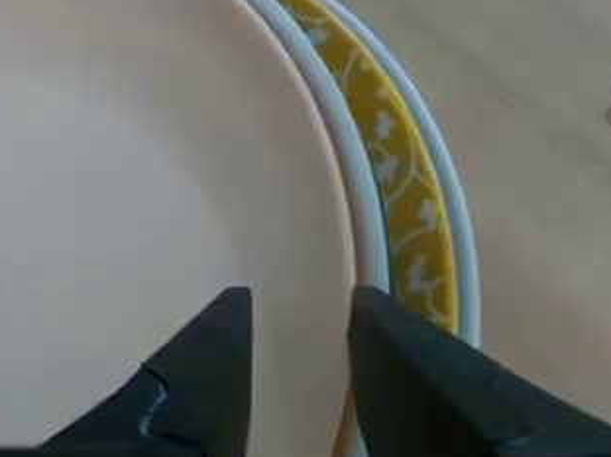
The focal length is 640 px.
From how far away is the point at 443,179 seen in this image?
0.483 feet

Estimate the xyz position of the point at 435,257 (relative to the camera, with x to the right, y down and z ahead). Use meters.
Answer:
(0.027, 0.006, 0.139)

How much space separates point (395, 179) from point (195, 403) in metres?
0.091

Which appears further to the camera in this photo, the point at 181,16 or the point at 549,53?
the point at 549,53

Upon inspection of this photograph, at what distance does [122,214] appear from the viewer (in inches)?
5.60

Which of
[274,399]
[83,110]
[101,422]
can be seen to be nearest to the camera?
[101,422]

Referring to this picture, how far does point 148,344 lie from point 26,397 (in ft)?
0.097

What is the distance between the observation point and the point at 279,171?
129 millimetres

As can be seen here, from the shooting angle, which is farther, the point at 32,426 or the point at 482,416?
the point at 32,426

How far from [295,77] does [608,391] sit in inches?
4.44

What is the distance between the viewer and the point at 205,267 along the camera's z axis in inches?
5.33

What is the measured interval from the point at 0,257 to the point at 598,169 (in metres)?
0.159

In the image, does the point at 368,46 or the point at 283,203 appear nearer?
the point at 283,203

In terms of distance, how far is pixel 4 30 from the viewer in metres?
0.149

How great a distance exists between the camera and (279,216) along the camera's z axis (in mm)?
129

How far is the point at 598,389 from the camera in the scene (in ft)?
0.549

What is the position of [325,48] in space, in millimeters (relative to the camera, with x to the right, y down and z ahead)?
(5, -45, 158)

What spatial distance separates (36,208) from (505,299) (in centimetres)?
12.2

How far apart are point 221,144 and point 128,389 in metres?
0.077

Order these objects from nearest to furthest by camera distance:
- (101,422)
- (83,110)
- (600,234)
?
(101,422) < (83,110) < (600,234)

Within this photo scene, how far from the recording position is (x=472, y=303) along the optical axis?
0.458 feet

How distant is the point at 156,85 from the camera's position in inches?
5.63

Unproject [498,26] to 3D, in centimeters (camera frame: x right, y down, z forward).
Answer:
(6.0, -6.3, 20.1)
